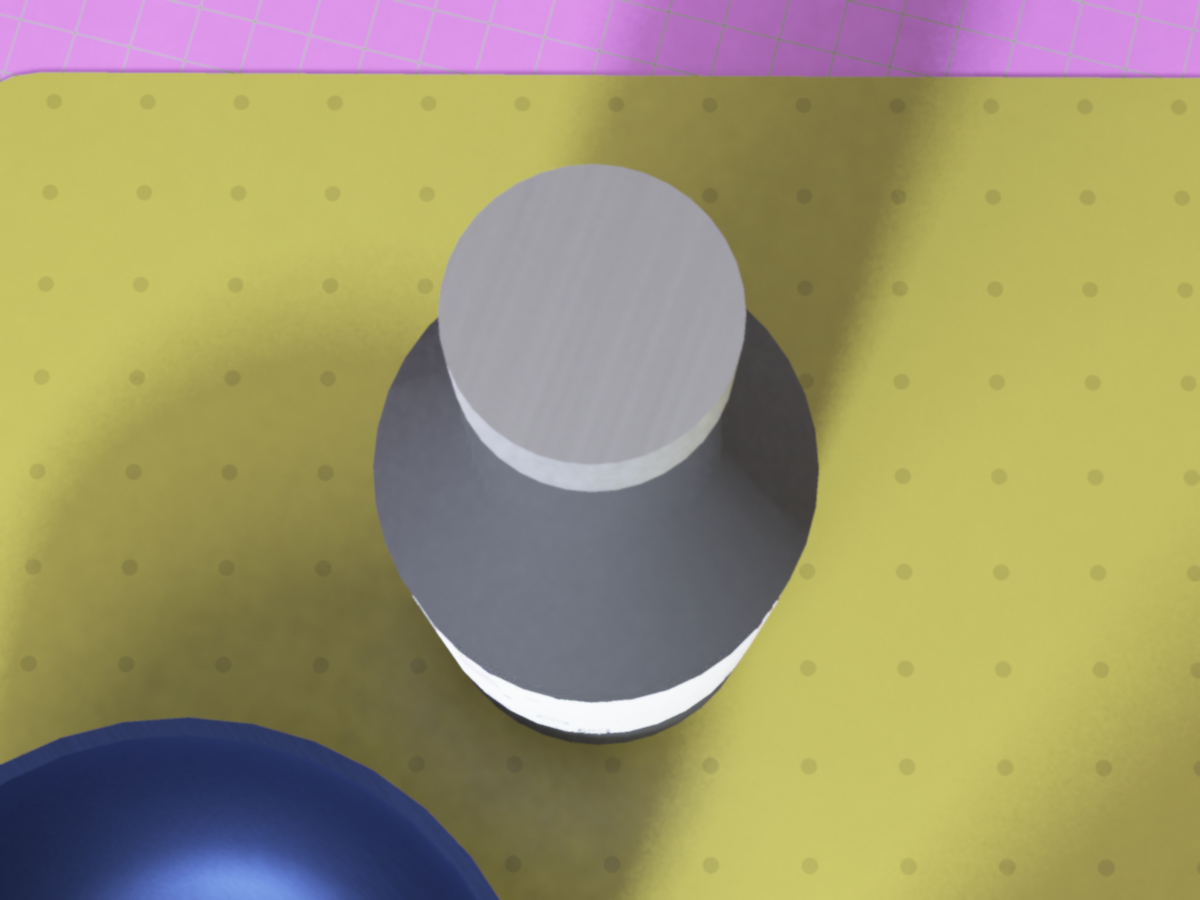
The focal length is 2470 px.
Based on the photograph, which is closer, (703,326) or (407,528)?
(703,326)

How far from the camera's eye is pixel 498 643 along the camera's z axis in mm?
322

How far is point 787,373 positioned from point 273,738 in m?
0.13

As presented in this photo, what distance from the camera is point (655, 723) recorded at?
0.42 metres

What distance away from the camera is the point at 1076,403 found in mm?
474

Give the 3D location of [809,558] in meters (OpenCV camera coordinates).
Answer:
(0.040, 0.021, 0.469)

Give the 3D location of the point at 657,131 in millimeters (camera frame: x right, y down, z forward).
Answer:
(11, -62, 484)

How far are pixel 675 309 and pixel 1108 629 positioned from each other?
0.25 m

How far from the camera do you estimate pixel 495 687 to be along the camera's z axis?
1.244ft

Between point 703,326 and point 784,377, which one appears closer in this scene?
point 703,326

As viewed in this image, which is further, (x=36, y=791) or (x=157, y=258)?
(x=157, y=258)

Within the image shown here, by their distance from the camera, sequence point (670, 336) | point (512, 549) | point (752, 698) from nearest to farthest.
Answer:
point (670, 336) → point (512, 549) → point (752, 698)

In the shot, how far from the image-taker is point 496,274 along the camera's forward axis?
24.2cm

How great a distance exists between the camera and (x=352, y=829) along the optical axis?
0.44 meters

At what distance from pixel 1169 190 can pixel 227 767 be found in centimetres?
21.1

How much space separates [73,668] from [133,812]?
3.8cm

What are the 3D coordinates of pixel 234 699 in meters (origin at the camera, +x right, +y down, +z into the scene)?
(-0.069, 0.047, 0.465)

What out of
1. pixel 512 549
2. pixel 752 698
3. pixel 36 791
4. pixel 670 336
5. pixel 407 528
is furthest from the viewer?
pixel 752 698

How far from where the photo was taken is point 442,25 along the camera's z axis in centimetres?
48.8

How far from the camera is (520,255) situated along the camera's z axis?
24.2 centimetres

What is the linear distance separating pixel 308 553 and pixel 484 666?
136 millimetres

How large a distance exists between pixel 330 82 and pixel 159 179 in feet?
0.13

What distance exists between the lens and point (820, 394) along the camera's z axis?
18.69 inches
